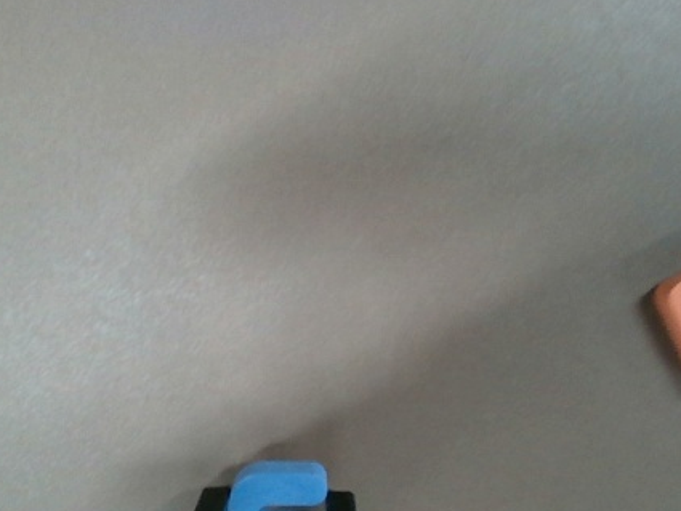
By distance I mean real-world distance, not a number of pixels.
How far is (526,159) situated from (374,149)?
3.9 centimetres

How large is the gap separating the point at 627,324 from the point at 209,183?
115 millimetres

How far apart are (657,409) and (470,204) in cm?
7.5

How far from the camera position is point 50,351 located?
0.16 m

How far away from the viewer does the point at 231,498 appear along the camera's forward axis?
14.1 centimetres

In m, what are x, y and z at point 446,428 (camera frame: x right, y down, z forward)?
(0.028, 0.047, 0.165)

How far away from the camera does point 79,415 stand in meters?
0.16

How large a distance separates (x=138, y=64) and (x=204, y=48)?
0.02m

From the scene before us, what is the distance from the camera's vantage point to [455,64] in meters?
0.16

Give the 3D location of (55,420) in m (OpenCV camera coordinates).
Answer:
(-0.078, 0.045, 0.163)

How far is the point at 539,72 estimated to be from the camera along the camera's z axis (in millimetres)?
161

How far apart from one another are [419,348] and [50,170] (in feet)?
0.35

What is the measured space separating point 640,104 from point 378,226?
0.237 feet

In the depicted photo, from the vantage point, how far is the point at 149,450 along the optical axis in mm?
164

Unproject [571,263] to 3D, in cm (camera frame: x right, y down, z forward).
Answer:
(6.0, 0.2, 16.4)

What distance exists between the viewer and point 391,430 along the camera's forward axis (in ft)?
0.54

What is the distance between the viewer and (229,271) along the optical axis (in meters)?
0.16

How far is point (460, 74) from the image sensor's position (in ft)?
0.53
